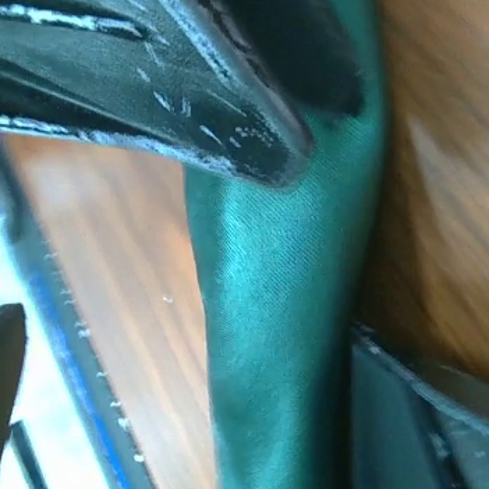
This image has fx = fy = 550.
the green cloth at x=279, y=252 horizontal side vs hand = Right.
